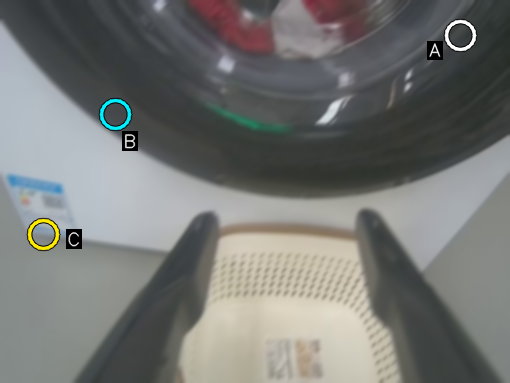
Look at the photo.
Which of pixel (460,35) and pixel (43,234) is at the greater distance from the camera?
Pixel (43,234)
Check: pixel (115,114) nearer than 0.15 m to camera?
No
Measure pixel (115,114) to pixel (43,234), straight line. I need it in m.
Around 0.34 m
